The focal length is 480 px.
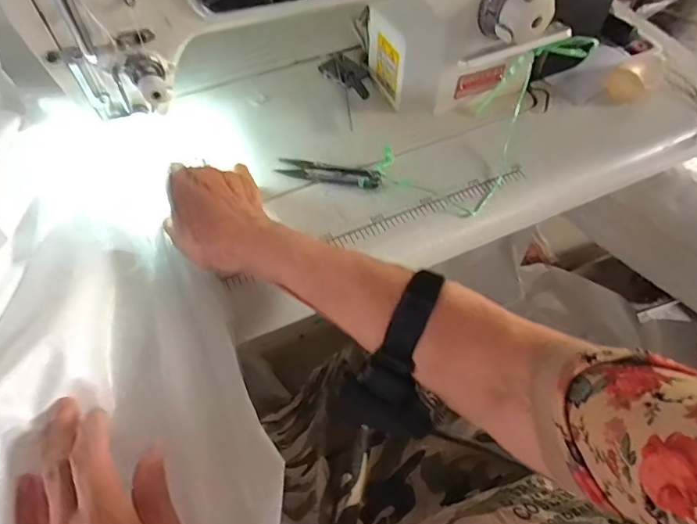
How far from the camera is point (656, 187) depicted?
63.8 cm

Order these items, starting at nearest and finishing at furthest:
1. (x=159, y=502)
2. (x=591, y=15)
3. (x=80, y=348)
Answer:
(x=159, y=502) < (x=80, y=348) < (x=591, y=15)

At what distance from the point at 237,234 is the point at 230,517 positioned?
0.192 m

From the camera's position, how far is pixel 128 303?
34.5 cm

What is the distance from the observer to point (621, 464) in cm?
21.8

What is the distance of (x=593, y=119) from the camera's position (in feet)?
1.555

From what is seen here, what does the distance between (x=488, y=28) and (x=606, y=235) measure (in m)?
0.382

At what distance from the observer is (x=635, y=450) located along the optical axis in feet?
0.697

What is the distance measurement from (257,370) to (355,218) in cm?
55.7

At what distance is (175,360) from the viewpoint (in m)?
0.339

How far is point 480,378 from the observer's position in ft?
0.942

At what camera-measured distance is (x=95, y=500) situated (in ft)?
0.804

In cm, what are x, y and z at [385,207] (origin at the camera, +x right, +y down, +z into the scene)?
(3.3, -4.8, 42.5)

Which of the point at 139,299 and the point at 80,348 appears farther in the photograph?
the point at 139,299

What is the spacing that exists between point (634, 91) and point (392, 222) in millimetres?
275

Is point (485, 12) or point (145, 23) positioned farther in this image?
point (485, 12)

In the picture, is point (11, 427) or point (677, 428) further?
point (11, 427)

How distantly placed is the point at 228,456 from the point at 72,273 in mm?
166

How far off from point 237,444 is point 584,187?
383mm

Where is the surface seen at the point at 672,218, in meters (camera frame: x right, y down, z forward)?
(0.419, -0.055, 0.618)

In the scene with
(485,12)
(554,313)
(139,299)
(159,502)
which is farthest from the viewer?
(554,313)

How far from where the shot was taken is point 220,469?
32.5cm

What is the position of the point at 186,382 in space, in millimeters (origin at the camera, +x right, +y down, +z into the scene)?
(-115, 86, 337)
